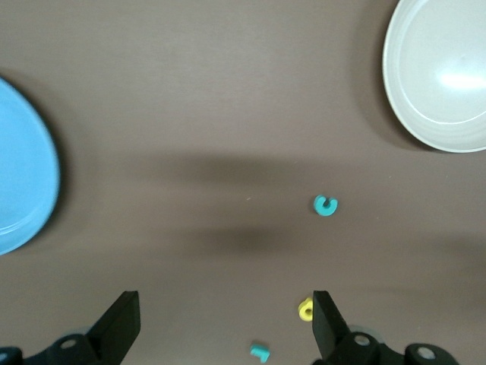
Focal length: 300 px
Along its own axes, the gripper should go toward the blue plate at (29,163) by 21.0 centimeters left and 7.3 centimeters up.
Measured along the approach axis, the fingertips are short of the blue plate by 13.9 centimeters.
